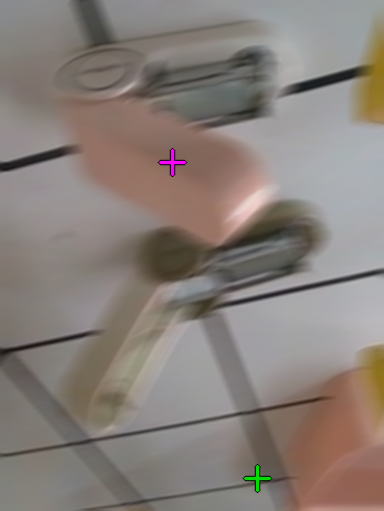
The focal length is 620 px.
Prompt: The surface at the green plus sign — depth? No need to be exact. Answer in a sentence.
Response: The camera is 417 mm from the surface at the green plus sign.

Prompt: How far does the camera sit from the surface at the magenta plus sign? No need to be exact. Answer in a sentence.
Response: It's 145 mm away.

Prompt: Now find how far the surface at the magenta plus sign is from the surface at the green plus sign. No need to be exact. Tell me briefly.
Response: roughly 324 mm

